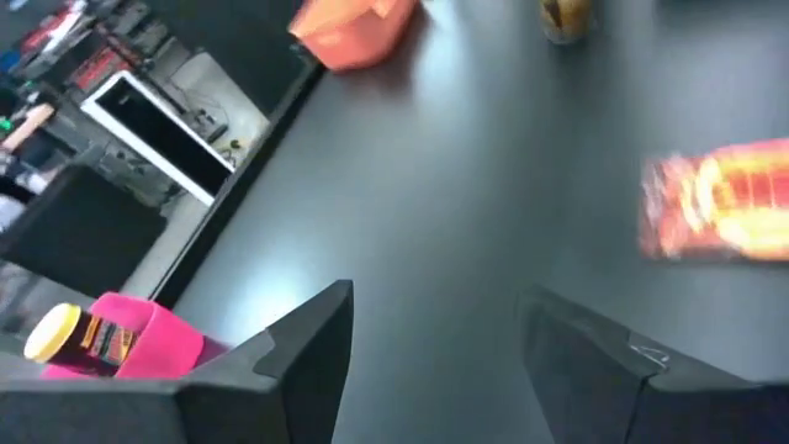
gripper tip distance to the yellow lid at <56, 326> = 399 mm
